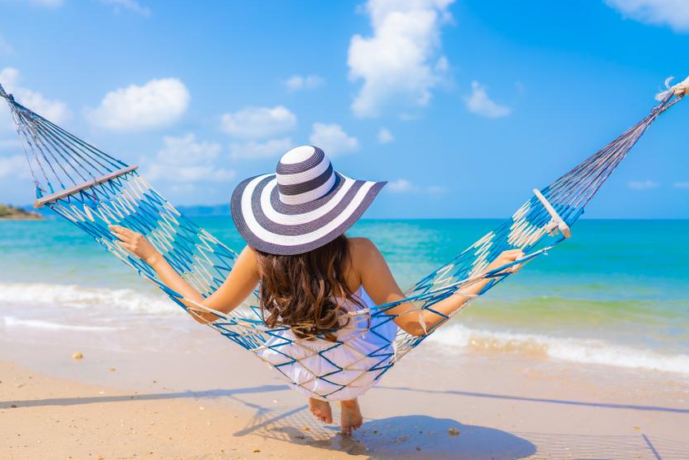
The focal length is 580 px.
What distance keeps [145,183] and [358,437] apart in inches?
60.6

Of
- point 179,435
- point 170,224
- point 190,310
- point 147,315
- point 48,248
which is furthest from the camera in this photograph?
point 48,248

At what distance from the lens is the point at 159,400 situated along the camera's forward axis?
2.74m

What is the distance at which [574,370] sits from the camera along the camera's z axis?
11.1 feet

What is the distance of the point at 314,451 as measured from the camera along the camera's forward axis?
7.10 feet

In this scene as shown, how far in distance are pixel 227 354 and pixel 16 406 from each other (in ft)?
4.28

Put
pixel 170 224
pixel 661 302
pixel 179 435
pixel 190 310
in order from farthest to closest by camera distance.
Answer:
1. pixel 661 302
2. pixel 170 224
3. pixel 179 435
4. pixel 190 310

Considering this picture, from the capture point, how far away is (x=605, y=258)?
39.0 feet

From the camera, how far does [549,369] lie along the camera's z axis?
340cm

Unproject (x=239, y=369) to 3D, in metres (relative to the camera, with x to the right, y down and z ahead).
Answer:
(-0.59, 0.80, 3.31)

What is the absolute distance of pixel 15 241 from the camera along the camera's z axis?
692 inches

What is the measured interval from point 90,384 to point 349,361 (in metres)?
1.72

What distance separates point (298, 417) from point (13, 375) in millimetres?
1587

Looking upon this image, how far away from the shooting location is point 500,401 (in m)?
2.79

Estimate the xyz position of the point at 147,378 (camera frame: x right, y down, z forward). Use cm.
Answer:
(-105, 79, 311)

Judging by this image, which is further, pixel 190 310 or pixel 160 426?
pixel 160 426

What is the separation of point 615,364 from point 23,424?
3.17 m

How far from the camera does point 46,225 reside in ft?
99.3

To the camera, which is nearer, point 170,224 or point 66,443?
point 66,443

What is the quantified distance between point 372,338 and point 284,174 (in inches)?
24.6

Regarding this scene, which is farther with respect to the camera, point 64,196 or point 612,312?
point 612,312

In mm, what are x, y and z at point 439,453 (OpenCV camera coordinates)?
(358, 843, 2163)

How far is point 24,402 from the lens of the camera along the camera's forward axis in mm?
2566
